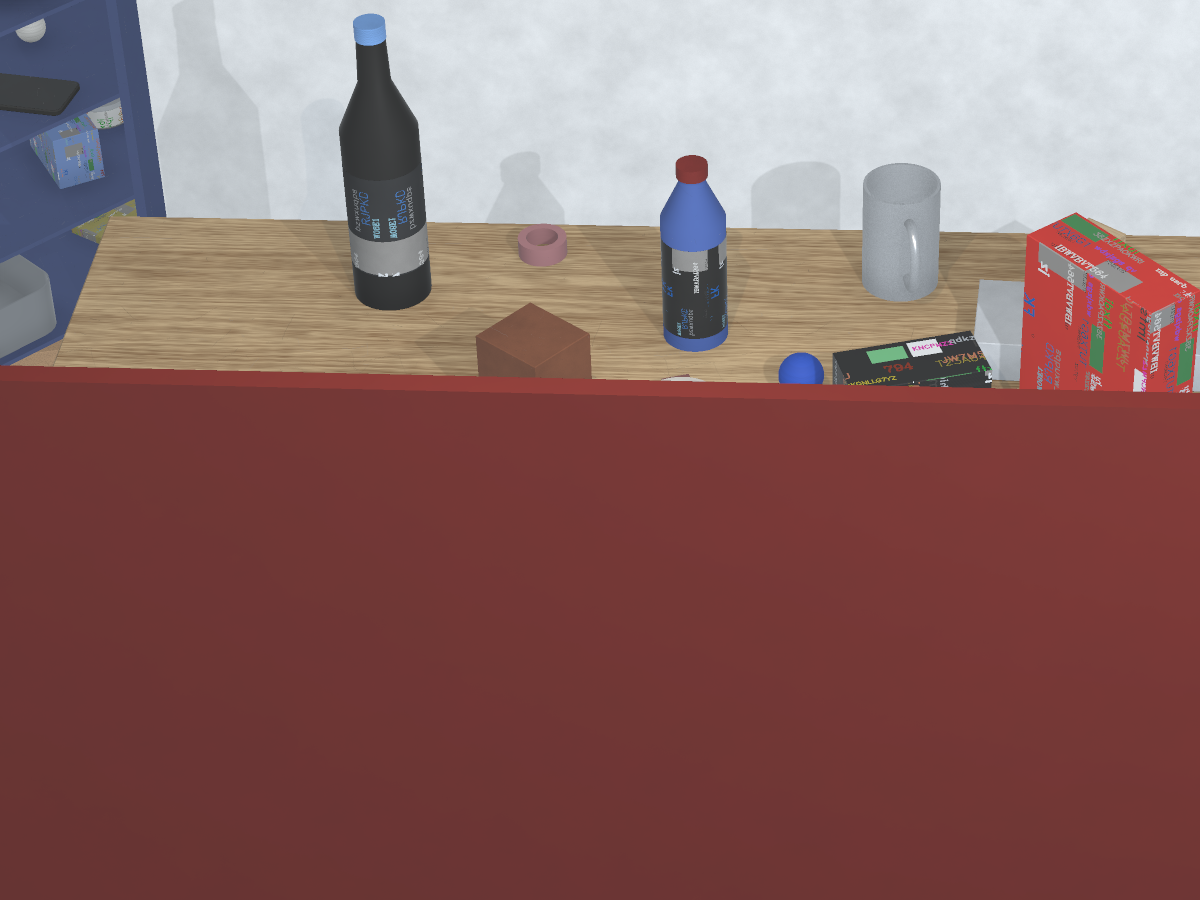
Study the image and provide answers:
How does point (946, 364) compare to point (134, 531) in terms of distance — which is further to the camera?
point (946, 364)

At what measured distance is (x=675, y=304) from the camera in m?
3.099

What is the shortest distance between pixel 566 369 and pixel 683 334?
16.2 centimetres

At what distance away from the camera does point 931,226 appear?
313.9 centimetres

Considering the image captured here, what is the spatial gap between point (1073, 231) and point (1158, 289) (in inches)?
4.45

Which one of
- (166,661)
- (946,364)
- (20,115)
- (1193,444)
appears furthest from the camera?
(20,115)

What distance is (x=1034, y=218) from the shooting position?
3553 mm

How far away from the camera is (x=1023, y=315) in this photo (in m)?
2.954

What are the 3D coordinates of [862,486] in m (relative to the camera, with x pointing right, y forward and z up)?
(0.199, 2.483, -0.028)

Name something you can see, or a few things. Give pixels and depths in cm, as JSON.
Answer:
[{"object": "mug", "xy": [900, 231], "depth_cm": 312.9}, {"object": "box", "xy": [1103, 315], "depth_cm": 285.5}]

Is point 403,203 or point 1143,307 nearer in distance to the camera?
point 1143,307

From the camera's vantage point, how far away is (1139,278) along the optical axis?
284.1 centimetres

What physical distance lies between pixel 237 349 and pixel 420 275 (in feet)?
0.632

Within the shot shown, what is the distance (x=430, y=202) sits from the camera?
3612mm

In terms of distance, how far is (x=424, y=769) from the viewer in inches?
106.40

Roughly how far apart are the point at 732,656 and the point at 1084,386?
1.669ft

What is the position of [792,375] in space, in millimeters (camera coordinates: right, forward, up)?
(178, 3032, 69)

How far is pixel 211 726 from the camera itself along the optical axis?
8.842 feet
